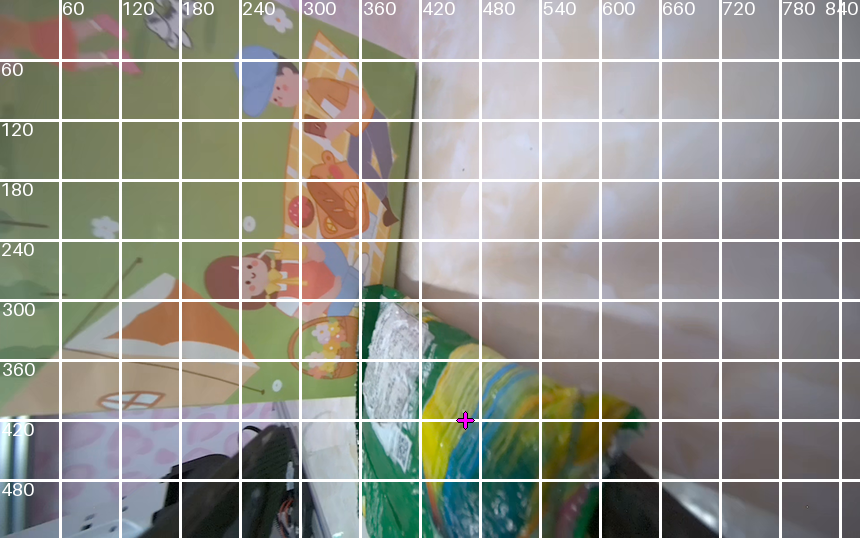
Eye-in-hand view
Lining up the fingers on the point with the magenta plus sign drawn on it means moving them 1.2 cm to the right and 1.1 cm up.
